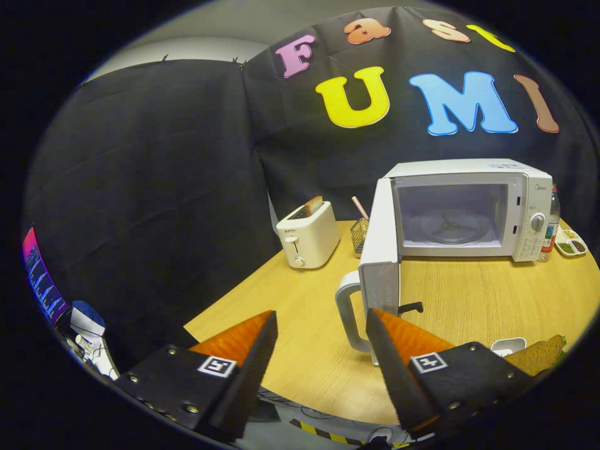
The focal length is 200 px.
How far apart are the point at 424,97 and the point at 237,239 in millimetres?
1015

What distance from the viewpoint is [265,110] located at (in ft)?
2.815

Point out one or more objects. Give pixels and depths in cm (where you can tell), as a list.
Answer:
- yellow-and-black striped tape (322,432)
- brown sandwich (537,356)
- light wood-grain bench (478,300): 24.1 cm
- white box-shaped microwave (465,209)
- cream plastic toaster (308,235): 51.9 cm

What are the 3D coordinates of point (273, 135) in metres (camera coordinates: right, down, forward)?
(-0.137, -0.493, 0.895)

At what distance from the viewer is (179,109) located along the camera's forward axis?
0.645 m

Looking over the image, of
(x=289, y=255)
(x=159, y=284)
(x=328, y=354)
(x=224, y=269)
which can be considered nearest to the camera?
(x=328, y=354)

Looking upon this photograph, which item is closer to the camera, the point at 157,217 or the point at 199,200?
the point at 157,217

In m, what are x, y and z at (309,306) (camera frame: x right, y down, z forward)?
(0.017, 0.209, 0.426)

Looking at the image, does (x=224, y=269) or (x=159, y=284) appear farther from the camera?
(x=224, y=269)

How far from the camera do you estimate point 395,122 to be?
590mm

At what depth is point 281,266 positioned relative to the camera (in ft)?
2.112

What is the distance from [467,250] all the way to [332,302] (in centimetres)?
34.1

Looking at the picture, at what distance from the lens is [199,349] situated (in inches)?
3.16

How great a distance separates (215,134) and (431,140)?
2.905 ft

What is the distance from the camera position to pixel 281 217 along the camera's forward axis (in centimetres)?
108.3

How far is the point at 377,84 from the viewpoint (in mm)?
548

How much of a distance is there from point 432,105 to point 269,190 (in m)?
0.876

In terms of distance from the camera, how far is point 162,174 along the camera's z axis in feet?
2.154
